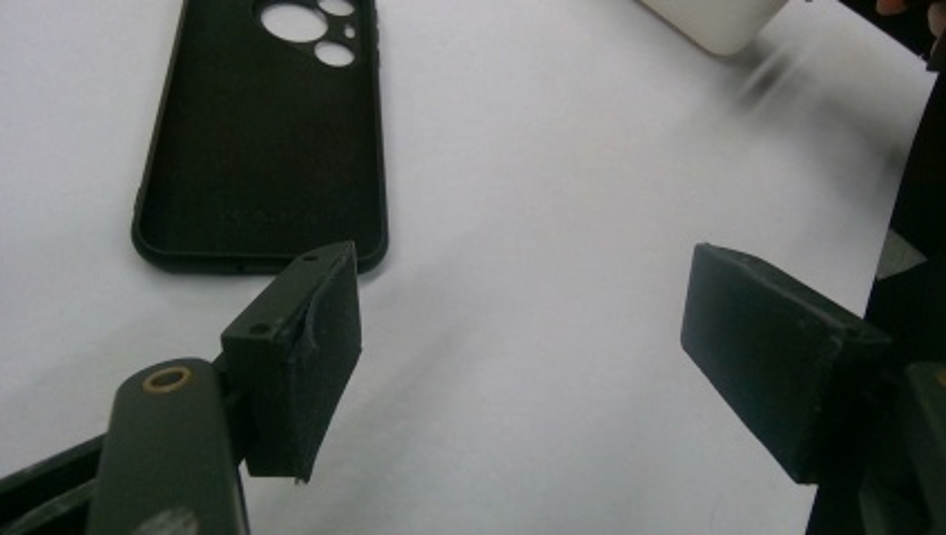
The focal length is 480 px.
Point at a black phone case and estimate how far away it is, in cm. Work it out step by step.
Location: (262, 190)
Opposite edges: (155, 135), (380, 135)
Apparent span = 380 - 155 = 225 px
True span ≈ 8.0 cm
Distance = focal length * true span / apparent span = 480 * 8.0 / 225 = 17.1 cm
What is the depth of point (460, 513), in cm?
13.9
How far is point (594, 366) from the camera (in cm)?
17.7
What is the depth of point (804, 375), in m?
0.07
